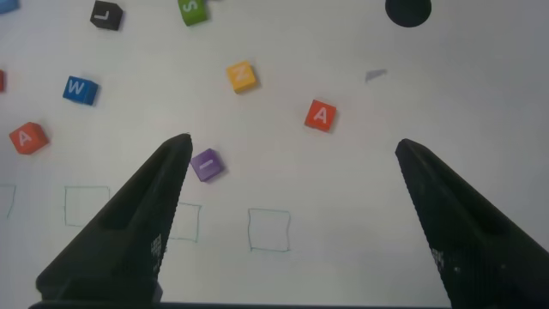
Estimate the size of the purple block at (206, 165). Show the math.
Real size ≈ 3.2 cm
Opposite edges: (200, 153), (213, 176)
Size in pixels = √((213 - 200)² + (176 - 153)²) = 26 px
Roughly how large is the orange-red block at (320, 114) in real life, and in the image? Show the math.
Real size ≈ 3.1 cm
Opposite edges: (316, 128), (325, 103)
Size in pixels = √((325 - 316)² + (128 - 103)²) = 27 px
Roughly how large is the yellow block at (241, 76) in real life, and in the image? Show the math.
Real size ≈ 3.3 cm
Opposite edges: (237, 64), (246, 89)
Size in pixels = √((246 - 237)² + (89 - 64)²) = 27 px
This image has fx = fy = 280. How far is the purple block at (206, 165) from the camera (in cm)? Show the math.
Depth = focal length × real size / size in pixels = 280 × 3.2 / 26 = 34.5 cm
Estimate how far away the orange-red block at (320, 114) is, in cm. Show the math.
Depth = focal length × real size / size in pixels = 280 × 3.1 / 27 = 32.1 cm
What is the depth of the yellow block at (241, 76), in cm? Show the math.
Depth = focal length × real size / size in pixels = 280 × 3.3 / 27 = 34.2 cm
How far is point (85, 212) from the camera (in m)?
0.345
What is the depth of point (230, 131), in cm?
35.0
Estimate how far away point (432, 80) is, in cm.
34.9
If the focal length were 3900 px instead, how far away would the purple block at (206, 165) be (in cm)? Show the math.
Depth = focal length × real size / size in pixels = 3900 × 3.2 / 26 = 480.0 cm
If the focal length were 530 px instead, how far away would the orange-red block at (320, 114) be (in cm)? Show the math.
Depth = focal length × real size / size in pixels = 530 × 3.1 / 27 = 60.9 cm
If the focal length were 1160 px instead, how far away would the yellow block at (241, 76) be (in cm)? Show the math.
Depth = focal length × real size / size in pixels = 1160 × 3.3 / 27 = 141.8 cm
